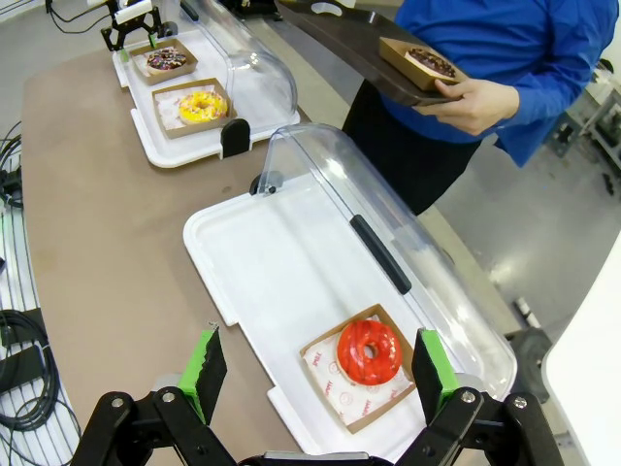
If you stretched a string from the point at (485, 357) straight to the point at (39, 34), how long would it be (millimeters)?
about 3654 millimeters
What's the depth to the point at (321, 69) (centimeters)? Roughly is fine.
about 234 centimeters
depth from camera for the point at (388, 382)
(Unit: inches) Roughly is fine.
about 18 inches
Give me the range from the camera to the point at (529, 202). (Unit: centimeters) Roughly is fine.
about 221 centimeters
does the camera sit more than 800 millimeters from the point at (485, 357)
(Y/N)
N
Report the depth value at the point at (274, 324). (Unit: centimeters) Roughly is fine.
about 48 centimeters
